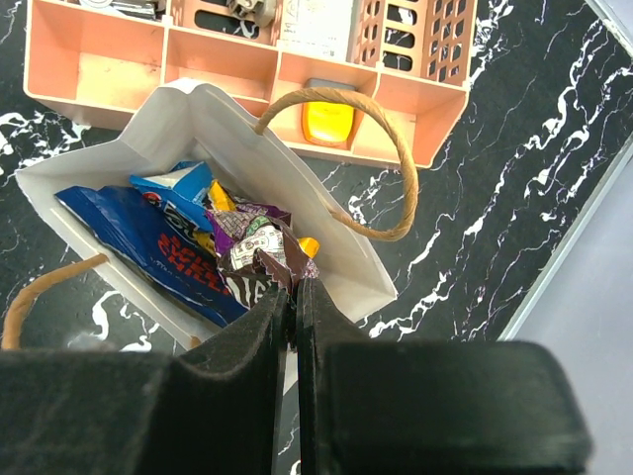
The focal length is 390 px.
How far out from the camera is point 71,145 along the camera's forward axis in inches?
13.17

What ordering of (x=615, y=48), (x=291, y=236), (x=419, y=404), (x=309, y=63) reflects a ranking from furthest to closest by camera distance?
(x=615, y=48) → (x=309, y=63) → (x=291, y=236) → (x=419, y=404)

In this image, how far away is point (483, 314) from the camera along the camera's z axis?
1.491 feet

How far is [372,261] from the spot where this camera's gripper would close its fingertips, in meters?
0.06

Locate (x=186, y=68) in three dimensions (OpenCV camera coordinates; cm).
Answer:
(-11.5, -15.1, 33.9)

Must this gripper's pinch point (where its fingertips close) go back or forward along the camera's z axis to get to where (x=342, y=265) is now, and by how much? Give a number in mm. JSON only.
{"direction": "forward", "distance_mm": 97}

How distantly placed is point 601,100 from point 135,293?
561 millimetres

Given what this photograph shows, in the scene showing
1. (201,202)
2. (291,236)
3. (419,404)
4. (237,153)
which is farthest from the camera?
(201,202)

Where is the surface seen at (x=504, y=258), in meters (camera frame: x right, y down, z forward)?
(0.221, 0.021, 0.456)

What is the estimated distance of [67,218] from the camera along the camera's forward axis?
0.17 m

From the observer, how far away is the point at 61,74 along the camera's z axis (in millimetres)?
296

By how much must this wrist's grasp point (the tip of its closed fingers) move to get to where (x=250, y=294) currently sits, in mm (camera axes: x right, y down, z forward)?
(-18, 4, 3)

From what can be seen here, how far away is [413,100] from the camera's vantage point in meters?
0.36

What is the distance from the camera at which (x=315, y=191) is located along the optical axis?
198 millimetres

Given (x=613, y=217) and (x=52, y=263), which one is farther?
(x=613, y=217)

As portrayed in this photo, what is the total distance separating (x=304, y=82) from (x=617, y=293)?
41.6 centimetres

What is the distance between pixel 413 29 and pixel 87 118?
32.1 centimetres

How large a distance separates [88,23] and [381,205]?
0.29 m

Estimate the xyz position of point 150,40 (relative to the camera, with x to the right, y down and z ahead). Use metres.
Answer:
(-0.124, -0.150, 0.288)

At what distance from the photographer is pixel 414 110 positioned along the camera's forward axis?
39.5cm

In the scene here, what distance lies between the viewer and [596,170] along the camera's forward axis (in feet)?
1.57

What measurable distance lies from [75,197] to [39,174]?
0.072ft

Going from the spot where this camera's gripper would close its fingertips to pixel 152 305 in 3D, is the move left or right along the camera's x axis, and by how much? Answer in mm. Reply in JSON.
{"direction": "left", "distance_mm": 65}

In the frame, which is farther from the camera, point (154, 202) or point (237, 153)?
point (154, 202)

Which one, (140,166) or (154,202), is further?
(154,202)

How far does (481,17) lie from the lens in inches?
16.66

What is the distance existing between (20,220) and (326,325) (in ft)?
1.15
